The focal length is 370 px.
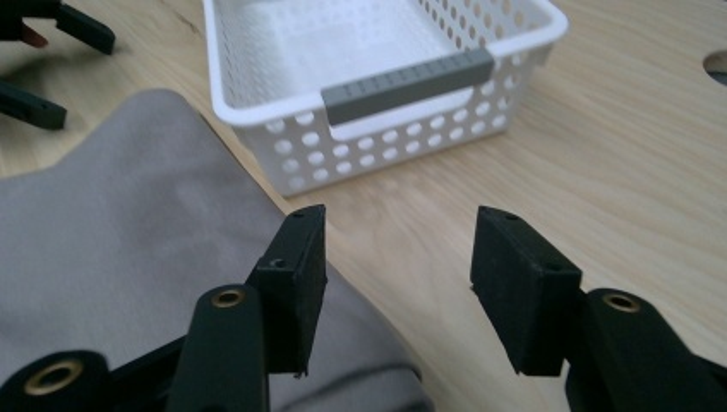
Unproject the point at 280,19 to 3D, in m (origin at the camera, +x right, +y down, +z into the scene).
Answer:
(-0.075, -0.168, 0.335)

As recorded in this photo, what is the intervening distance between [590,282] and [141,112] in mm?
271

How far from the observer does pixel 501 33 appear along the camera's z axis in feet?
0.745

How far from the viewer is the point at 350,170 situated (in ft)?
0.725

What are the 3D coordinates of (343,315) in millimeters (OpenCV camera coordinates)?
(-8, 47, 159)

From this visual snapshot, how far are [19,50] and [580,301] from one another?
0.490 meters

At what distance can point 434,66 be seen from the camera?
17.9 centimetres

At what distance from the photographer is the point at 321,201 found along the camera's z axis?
221mm

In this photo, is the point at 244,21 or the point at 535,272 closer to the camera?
the point at 535,272

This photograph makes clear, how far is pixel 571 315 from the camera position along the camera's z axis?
71 mm

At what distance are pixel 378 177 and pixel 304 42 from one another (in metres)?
0.159

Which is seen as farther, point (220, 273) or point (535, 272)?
point (220, 273)

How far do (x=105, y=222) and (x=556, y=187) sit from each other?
236mm

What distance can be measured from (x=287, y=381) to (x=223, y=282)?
2.10 inches

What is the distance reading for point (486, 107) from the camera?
210 mm

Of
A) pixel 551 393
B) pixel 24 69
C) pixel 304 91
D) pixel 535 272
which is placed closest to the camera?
pixel 535 272

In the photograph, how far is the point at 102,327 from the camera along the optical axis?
14.6cm

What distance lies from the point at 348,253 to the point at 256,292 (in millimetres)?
132

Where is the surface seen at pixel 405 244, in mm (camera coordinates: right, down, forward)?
(23, 21, 201)

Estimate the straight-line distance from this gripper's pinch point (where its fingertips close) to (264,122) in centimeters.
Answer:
8.6

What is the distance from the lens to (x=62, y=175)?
0.679 ft

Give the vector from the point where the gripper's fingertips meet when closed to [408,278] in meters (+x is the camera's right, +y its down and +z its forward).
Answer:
(0.015, 0.031, 0.078)

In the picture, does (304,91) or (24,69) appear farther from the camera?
(24,69)

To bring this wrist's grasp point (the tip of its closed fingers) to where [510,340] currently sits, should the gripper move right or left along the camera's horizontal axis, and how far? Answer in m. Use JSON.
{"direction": "right", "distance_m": 0.023}

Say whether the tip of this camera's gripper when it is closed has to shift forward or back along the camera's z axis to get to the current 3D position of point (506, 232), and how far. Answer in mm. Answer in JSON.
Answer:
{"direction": "back", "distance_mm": 27}

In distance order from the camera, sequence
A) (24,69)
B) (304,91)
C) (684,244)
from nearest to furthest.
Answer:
(684,244) → (304,91) → (24,69)

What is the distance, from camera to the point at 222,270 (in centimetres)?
17.0
